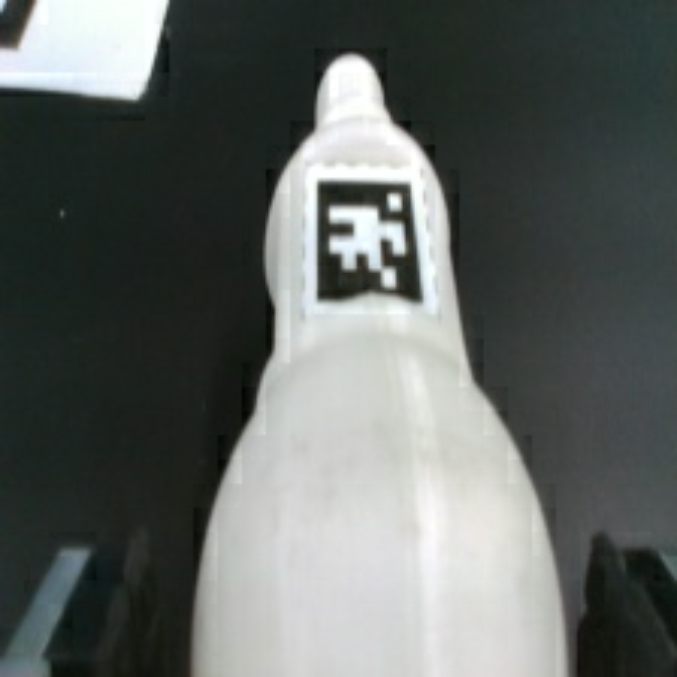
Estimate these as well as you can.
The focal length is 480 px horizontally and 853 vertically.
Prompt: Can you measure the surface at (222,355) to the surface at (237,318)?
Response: Around 8 mm

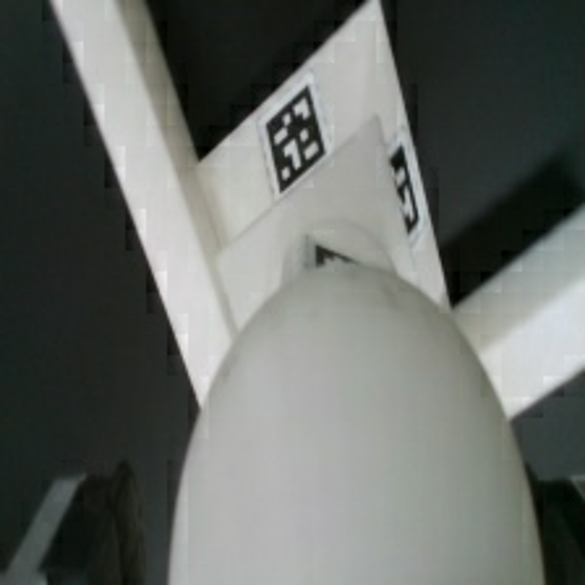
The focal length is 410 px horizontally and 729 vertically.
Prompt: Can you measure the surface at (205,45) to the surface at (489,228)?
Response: Around 135 mm

